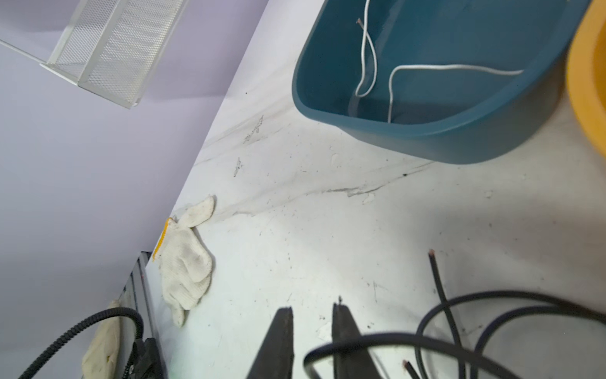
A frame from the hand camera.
Prompt: Now find how far the surface at column 287, row 78 is from the surface at column 125, row 164. Round it.
Response: 34 cm

Prompt: how far away is the surface at column 184, row 376 from the surface at column 60, row 16
Round it.
Response: 48 cm

Prompt: Compute the depth of the surface at column 125, row 164 in camera coordinates. Round it.
Response: 48 cm

